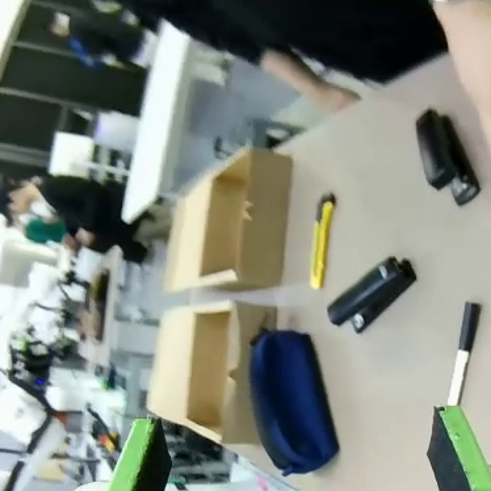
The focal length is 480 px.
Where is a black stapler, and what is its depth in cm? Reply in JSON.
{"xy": [364, 302], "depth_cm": 57.3}
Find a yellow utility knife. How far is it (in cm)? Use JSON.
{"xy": [328, 201], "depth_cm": 71.7}
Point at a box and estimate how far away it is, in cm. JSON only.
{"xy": [209, 233], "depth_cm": 96.7}
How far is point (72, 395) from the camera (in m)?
2.228
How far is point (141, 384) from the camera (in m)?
2.439
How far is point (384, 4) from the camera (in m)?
0.569
